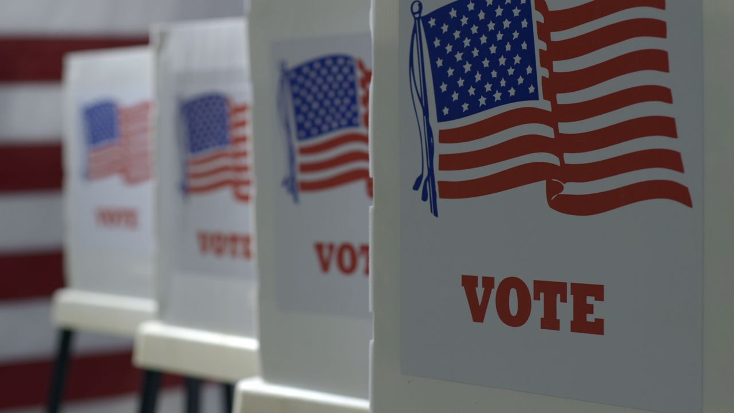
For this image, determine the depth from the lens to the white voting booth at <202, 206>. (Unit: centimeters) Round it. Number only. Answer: 213
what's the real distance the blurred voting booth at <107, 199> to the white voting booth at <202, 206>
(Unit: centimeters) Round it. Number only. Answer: 62
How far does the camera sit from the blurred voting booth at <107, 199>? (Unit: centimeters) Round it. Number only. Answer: 269
